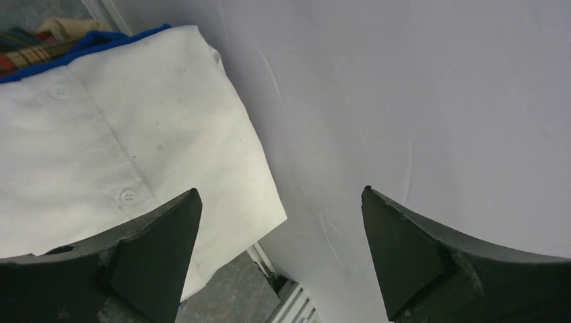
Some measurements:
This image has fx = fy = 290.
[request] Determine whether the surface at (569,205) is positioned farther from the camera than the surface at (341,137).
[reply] No
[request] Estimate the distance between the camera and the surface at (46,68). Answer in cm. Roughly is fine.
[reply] 21 cm.
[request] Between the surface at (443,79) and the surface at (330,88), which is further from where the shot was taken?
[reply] The surface at (330,88), it's more distant.
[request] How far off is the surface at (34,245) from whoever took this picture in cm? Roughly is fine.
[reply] The camera is 20 cm from the surface at (34,245).
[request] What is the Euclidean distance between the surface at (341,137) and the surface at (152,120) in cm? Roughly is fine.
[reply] approx 16 cm
